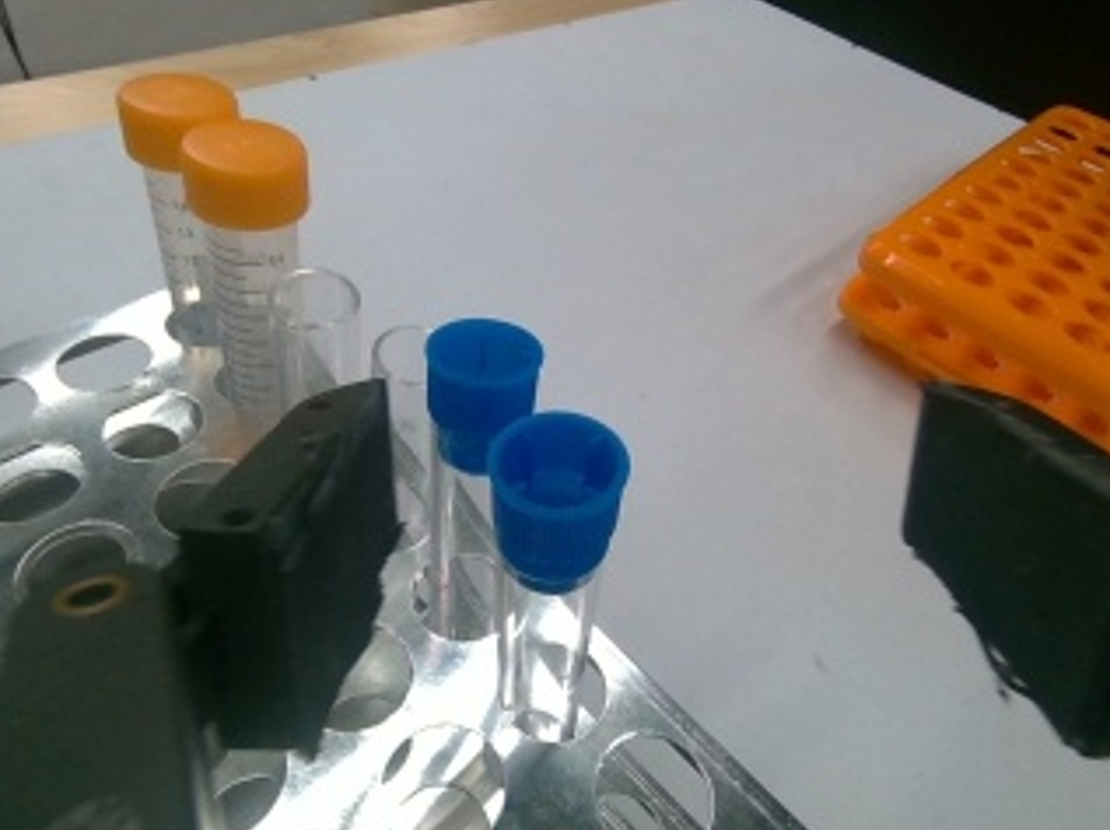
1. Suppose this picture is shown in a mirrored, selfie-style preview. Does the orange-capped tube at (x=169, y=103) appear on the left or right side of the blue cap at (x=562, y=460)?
Right.
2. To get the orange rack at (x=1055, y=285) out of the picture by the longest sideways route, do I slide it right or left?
Left.
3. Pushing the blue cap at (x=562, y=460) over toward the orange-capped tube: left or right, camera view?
Left.
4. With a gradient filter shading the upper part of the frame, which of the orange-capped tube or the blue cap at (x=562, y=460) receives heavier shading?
The orange-capped tube.
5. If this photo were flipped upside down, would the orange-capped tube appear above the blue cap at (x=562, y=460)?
No.
